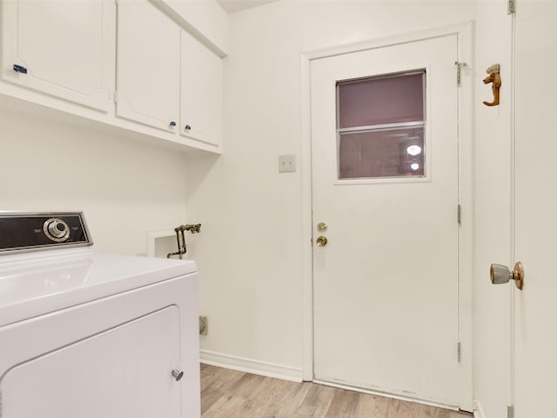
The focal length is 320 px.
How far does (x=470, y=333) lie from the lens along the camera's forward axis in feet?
5.62

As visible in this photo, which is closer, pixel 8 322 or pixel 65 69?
pixel 8 322

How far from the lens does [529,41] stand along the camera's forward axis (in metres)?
0.84

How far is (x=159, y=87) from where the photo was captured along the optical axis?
1685 mm

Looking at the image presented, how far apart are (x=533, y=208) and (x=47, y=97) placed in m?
1.61

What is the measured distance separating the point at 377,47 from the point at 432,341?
173 cm

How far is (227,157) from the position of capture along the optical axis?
224cm

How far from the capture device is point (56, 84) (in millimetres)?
1189

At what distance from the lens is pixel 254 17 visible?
2.18 metres

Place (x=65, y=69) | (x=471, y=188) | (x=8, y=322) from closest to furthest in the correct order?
(x=8, y=322), (x=65, y=69), (x=471, y=188)

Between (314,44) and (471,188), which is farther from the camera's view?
(314,44)

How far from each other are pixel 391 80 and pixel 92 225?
6.16 ft

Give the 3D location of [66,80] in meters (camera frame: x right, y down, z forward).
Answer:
(-0.82, -0.50, 1.22)

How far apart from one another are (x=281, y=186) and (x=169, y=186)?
78cm

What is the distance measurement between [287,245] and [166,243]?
85cm

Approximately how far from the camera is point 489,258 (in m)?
1.38

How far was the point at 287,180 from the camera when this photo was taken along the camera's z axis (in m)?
2.07

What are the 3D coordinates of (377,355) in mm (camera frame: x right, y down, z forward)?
(590, 878, 1893)

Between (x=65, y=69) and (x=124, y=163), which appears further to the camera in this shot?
(x=124, y=163)

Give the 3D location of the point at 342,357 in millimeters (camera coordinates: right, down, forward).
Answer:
(394, 924, 1966)

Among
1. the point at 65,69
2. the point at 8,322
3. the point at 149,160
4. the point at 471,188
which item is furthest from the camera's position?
the point at 149,160

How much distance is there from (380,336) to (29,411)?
1.71m

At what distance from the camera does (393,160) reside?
1888 mm
